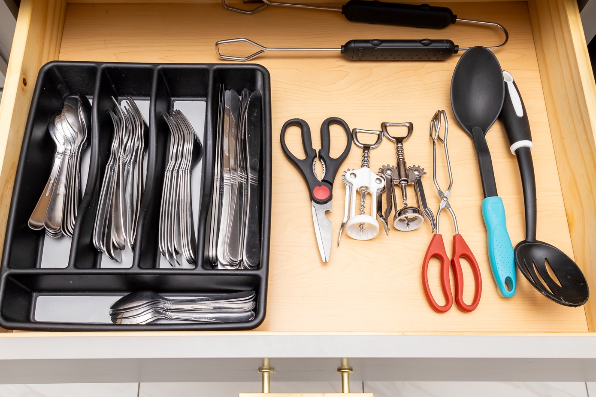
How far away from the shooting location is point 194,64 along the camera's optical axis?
2.31ft

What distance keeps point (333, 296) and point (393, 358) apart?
15 centimetres

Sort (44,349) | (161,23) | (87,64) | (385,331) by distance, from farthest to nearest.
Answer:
1. (161,23)
2. (87,64)
3. (385,331)
4. (44,349)

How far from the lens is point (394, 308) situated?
2.02ft

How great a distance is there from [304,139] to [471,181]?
26 centimetres

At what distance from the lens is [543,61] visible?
78 centimetres

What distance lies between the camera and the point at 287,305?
619 millimetres

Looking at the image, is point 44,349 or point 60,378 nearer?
point 44,349

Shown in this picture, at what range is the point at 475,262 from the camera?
629 millimetres

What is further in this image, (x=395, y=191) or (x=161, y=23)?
(x=161, y=23)

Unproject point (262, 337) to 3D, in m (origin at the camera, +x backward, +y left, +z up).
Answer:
(-0.48, 0.04, -0.14)

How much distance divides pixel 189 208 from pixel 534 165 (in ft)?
1.71

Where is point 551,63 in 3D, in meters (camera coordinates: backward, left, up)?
(-0.75, -0.41, 0.22)

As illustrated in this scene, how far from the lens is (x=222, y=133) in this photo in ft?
2.21

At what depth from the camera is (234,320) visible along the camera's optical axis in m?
0.57

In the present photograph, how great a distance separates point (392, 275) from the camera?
2.08 ft

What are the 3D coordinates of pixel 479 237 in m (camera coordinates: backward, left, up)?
(-0.66, -0.26, -0.05)

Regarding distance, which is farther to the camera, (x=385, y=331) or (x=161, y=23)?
(x=161, y=23)

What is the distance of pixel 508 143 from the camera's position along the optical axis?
0.72m

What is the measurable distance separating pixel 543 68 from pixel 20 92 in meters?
0.80

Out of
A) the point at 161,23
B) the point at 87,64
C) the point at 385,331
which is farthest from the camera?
the point at 161,23

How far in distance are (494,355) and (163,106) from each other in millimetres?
565

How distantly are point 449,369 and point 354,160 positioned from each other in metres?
0.32
